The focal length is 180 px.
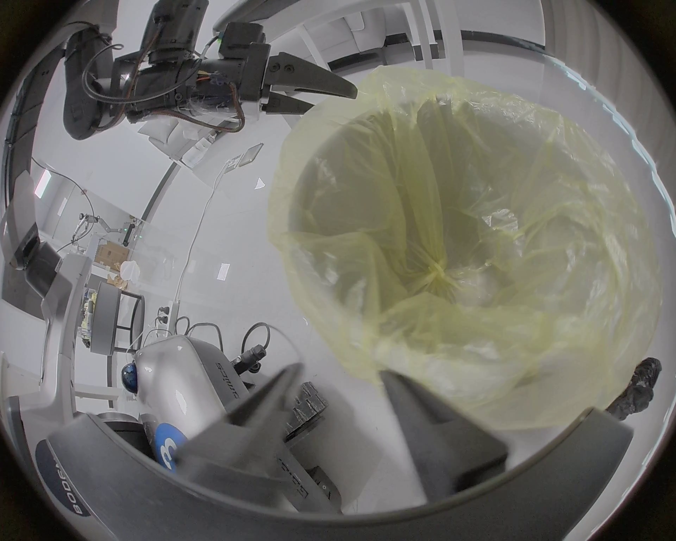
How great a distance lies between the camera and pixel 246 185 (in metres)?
0.666

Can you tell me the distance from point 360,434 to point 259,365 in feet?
0.755

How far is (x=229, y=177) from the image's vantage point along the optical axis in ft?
2.594

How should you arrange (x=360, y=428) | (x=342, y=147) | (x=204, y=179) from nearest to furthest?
1. (x=342, y=147)
2. (x=360, y=428)
3. (x=204, y=179)

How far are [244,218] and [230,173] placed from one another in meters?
0.468

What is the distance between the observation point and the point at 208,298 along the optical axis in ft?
1.778

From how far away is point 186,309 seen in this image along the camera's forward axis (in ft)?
1.942

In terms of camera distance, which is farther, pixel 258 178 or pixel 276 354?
pixel 258 178

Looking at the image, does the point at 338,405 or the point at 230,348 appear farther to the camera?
the point at 230,348

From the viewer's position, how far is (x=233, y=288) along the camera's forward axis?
0.495 metres

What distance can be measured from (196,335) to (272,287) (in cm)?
38.5

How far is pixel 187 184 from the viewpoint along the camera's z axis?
1.213 metres

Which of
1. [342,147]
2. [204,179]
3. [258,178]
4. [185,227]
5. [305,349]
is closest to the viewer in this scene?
[342,147]

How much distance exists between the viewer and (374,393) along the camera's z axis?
0.892 feet

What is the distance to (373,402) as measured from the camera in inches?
10.47

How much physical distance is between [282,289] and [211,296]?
1.048 ft

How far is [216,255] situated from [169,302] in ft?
1.201

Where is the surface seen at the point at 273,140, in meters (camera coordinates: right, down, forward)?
(-0.308, -0.623, 0.732)

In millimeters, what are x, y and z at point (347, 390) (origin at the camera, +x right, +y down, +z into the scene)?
(18, 211, 290)

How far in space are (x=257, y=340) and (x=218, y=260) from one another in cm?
35.6

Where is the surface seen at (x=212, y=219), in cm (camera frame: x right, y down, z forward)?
(-56.7, -23.5, 71.1)

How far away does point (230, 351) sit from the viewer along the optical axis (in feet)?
1.413
